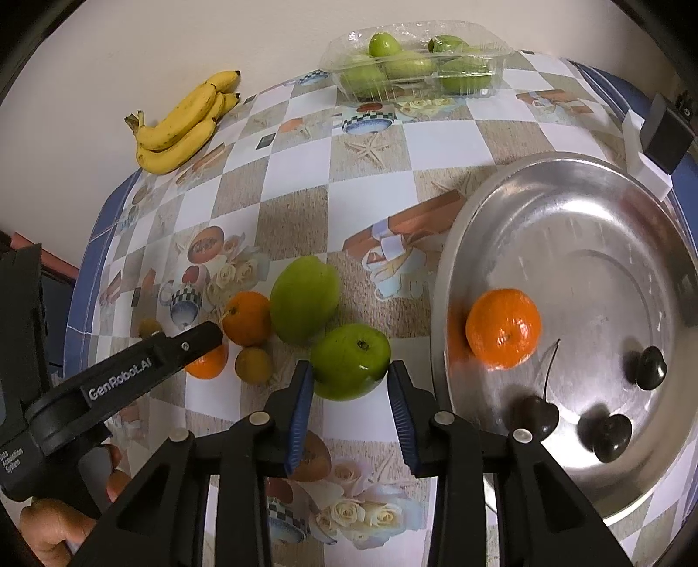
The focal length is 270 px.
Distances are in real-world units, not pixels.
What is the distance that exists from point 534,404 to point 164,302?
0.322 metres

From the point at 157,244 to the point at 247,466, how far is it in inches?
12.75

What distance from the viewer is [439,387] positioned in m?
0.111

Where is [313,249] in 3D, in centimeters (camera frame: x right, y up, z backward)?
(-2.5, 3.7, -19.1)

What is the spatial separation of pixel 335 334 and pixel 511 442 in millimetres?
89

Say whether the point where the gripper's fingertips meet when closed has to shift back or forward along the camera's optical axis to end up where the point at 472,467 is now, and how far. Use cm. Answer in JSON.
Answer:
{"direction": "back", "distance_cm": 7.4}

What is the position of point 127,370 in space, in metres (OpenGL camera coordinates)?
(-0.090, -0.029, -0.079)

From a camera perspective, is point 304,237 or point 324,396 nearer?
point 324,396

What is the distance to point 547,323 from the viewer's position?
0.126m

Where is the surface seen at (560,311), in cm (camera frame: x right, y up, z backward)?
(13.0, -0.7, -12.5)

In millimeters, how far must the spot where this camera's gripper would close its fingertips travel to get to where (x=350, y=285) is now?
64

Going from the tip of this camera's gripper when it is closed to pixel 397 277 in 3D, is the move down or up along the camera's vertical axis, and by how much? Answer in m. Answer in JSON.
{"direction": "up", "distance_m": 0.050}

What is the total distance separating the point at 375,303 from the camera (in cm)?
16.5

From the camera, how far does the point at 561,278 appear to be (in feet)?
0.423

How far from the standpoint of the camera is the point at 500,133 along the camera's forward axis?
0.557 ft

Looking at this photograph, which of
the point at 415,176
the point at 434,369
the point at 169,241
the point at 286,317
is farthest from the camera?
the point at 169,241

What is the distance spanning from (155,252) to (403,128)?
1.016ft

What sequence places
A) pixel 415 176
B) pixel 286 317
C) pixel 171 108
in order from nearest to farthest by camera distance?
pixel 286 317
pixel 415 176
pixel 171 108

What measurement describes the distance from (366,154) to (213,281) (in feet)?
0.560

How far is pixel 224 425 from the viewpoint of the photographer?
0.174m

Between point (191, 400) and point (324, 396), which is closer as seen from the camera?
point (324, 396)

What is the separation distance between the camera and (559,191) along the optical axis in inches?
5.11

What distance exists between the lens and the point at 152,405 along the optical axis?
206 millimetres

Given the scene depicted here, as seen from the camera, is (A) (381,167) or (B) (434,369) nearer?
(B) (434,369)

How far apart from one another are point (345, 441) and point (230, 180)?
0.269 metres

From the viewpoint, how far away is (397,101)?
0.213 metres

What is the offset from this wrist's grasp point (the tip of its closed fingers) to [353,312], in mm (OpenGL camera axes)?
(3, 29, -39)
